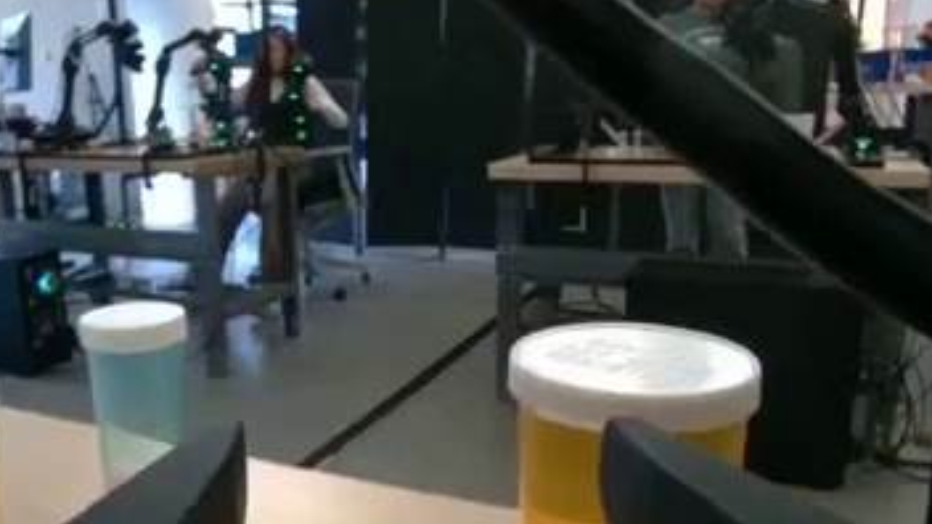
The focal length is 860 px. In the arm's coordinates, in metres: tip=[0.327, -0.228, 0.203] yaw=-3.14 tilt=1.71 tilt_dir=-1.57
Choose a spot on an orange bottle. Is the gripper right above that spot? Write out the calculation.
Orange bottle: at (565, 522)
Where the gripper would land: below the image
Error right in the image ≈ 0.026 m
Error up in the image ≈ 0.045 m
Image right, in the arm's axes = (cos(yaw), sin(yaw)) = (cos(-3.14), sin(-3.14)) = (-1.000, -0.002)
Image up, in the arm's axes = (-sin(yaw), cos(yaw)) = (0.002, -1.000)
Move = error right × image right + error up × image up = 0.026 × (-1.000, -0.002) + 0.045 × (0.002, -1.000) = (-0.026, -0.045) m
Goal = tip + move = (0.327, -0.228) + (-0.026, -0.045) = (0.301, -0.273) m
Distance to move = √((-0.026)² + (-0.045)²) = 0.052 m
Lined up (within 0.02 m)? 0.052 ≥ 0.02, so no
